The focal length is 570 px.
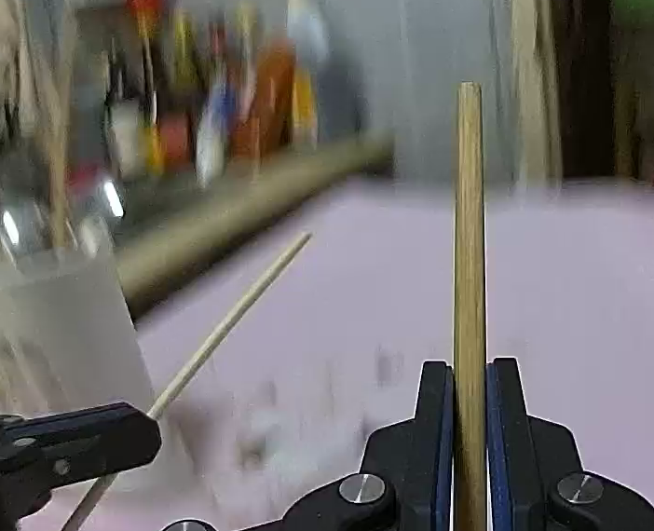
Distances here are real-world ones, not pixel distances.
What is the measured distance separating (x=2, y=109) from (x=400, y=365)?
0.843 metres

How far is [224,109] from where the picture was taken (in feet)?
2.882

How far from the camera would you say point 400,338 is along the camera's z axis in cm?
35.6

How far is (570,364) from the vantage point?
0.957 feet

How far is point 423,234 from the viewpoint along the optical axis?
492mm

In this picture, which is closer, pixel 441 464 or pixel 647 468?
pixel 441 464

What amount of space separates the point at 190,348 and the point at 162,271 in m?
0.182

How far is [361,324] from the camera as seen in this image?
0.381 metres

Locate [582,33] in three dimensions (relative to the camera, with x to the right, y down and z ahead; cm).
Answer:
(65.7, -62.1, 131.9)

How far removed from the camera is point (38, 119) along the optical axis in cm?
86.2

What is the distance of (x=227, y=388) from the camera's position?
345 millimetres

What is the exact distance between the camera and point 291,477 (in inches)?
10.28

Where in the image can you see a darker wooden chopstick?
(467, 240)

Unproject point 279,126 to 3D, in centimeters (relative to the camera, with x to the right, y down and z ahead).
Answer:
(-7.8, -21.0, 86.4)

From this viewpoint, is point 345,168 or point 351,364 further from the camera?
point 345,168

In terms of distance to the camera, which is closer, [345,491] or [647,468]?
[345,491]

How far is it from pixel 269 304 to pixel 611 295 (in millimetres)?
248

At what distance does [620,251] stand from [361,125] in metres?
0.600
